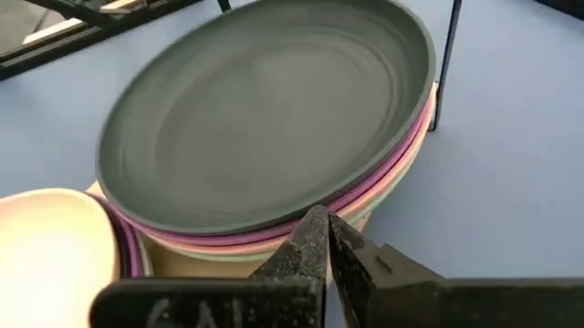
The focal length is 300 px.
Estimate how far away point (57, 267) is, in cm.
15.4
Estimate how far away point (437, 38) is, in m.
0.307
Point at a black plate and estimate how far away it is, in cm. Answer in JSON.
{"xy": [270, 108], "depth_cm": 19.1}
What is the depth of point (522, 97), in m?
0.240
